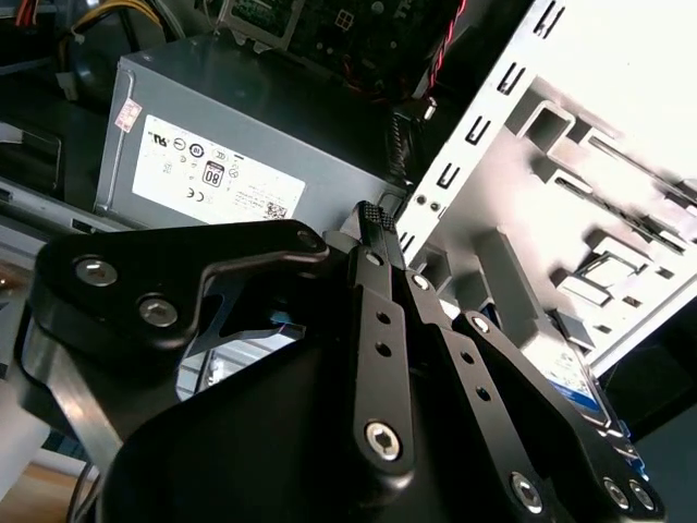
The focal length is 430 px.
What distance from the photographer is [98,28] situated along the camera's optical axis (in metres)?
0.31

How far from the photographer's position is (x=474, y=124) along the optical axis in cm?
17.3

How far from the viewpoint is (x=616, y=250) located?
1.237ft

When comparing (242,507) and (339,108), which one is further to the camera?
(339,108)

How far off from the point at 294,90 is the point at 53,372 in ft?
0.71

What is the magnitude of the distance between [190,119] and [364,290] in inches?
5.35

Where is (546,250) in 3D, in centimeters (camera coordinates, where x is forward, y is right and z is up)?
(39.2, 18.2, 0.9)

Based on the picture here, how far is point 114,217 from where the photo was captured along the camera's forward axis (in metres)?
0.22

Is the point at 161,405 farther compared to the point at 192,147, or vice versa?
the point at 192,147

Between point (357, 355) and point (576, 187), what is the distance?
32.9 cm

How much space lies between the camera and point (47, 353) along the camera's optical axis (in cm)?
7.1

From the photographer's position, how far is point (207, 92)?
7.55 inches

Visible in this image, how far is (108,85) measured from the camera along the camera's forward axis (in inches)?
12.97

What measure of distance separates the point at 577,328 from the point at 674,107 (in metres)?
0.21

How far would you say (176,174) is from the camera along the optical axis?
0.21m

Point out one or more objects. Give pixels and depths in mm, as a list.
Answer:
- disk [574, 377]: 353 mm

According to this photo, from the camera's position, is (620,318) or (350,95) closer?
(350,95)

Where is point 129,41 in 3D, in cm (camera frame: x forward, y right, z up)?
(30.9, -15.8, 15.8)
